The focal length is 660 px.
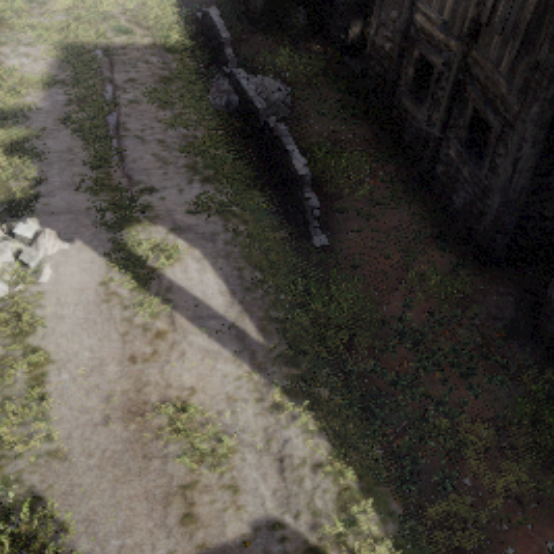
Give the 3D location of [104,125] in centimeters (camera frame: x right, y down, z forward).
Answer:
(-343, -310, 1382)

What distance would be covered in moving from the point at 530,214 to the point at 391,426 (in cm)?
528

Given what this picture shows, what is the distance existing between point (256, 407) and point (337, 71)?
10921 millimetres

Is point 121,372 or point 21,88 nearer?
point 121,372

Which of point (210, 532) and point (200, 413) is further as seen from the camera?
point (200, 413)

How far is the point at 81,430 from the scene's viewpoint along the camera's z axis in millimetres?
8616

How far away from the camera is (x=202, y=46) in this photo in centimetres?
1717

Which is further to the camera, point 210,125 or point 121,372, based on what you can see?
point 210,125

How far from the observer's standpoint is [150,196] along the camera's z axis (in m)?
12.3

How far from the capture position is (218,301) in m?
10.4

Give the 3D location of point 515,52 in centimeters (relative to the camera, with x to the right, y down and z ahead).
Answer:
(398, -374, 1060)

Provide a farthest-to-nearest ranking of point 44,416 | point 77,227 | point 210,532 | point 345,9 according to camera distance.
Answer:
point 345,9
point 77,227
point 44,416
point 210,532

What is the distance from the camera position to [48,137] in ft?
43.3

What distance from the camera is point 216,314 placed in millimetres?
10231

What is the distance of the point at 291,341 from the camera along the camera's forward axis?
9.89m

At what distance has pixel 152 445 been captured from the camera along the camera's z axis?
8564 mm

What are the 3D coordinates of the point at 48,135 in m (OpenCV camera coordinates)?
(-4.33, -2.74, 13.23)

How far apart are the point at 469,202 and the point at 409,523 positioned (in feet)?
21.4

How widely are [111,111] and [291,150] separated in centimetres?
418

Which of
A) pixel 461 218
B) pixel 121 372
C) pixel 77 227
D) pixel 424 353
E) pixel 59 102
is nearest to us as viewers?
pixel 121 372

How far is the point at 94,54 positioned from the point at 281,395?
1019 cm

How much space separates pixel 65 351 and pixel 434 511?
210 inches

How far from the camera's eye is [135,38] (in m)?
16.7
